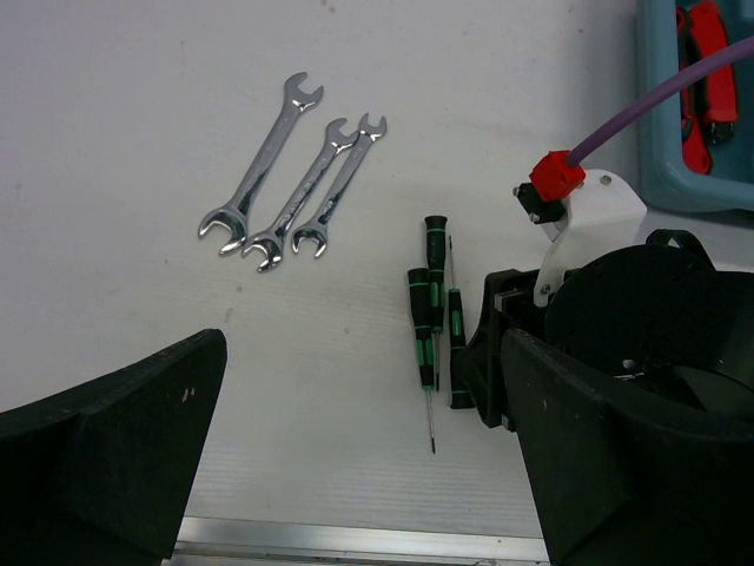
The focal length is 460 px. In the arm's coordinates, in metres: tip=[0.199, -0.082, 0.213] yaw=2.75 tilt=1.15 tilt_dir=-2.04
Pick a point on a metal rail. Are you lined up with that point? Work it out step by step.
Metal rail: pixel (354, 543)
Spot straight below the gripper: (332, 381)
Error right in the image ≈ 0.018 m
Error up in the image ≈ -0.117 m
Image right, in the arm's axes = (cos(yaw), sin(yaw)) = (cos(2.75), sin(2.75)) = (-0.924, 0.382)
Image up, in the arm's axes = (-sin(yaw), cos(yaw)) = (-0.382, -0.924)
Move = error right × image right + error up × image up = 0.018 × (-0.924, 0.382) + (-0.117) × (-0.382, -0.924) = (0.028, 0.115) m
New position = tip + move = (0.199, -0.082) + (0.028, 0.115) = (0.227, 0.033) m
Length of the move = √(0.028² + 0.115²) = 0.118 m
Lined up (within 0.02 m)? 0.118 ≥ 0.02, so no
